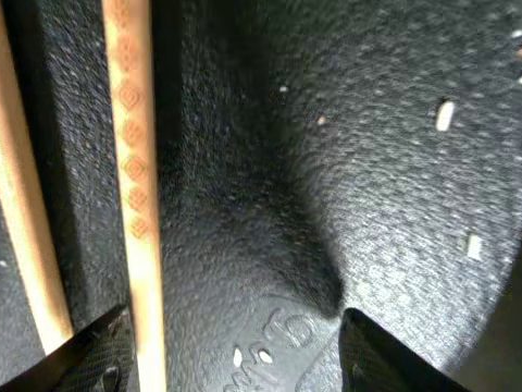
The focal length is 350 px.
the chopsticks @ <135, 163> lateral displacement: left: 2.0 cm
L/R offset to the round black tray @ <376, 163>: right: 3.3 cm
camera depth of the chopsticks @ <135, 163>: 7.5 cm
